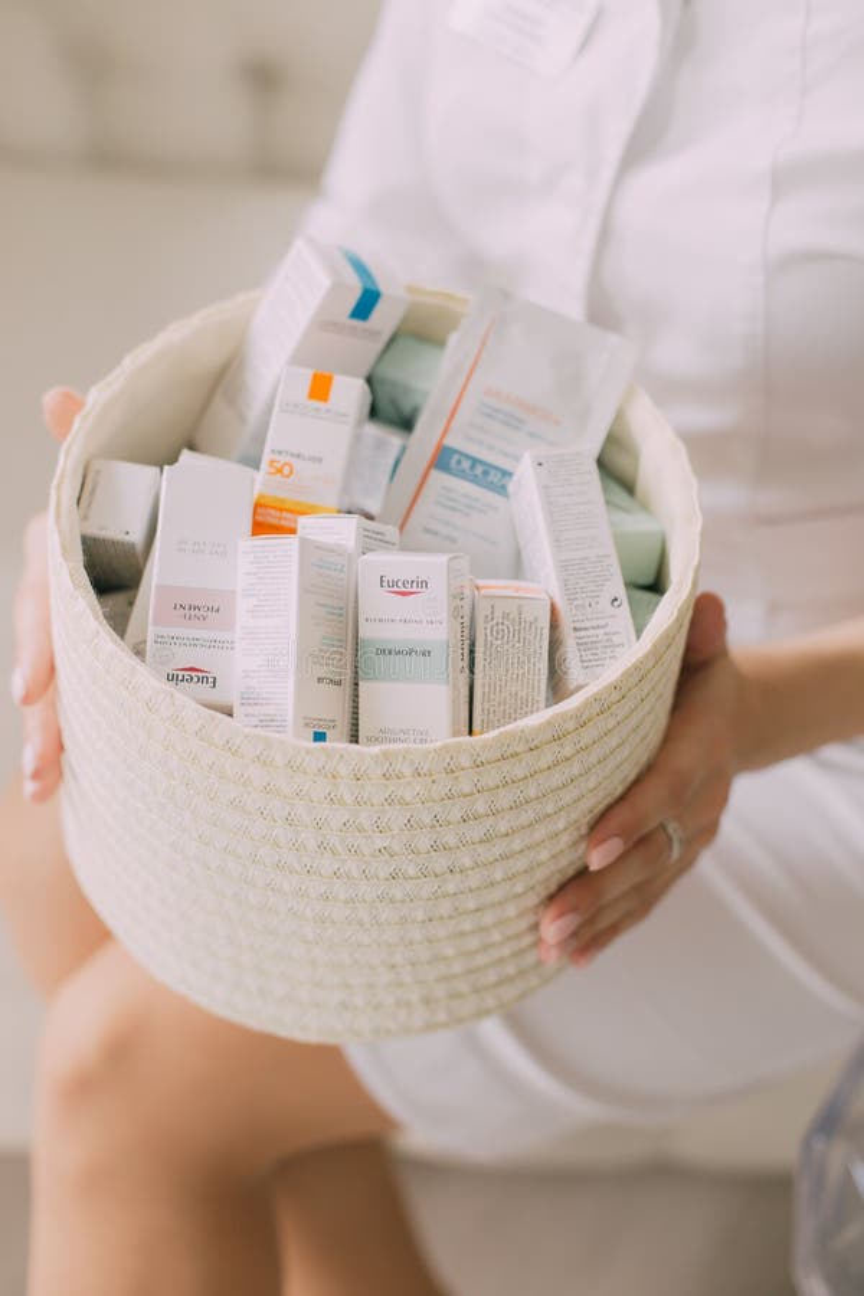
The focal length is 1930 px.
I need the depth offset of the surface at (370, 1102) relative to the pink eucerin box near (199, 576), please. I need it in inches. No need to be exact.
By about 11 inches.
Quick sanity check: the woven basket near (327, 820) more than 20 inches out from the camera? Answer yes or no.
yes
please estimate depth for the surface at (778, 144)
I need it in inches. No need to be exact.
Somewhere near 37 inches.
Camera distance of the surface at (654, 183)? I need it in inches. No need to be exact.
The depth is 38 inches.
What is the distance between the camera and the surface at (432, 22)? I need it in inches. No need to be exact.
Looks like 42 inches.
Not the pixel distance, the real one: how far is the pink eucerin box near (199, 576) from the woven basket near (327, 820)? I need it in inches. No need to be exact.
I'd say 5 inches.
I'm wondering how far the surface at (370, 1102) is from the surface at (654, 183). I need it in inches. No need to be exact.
approx 20 inches
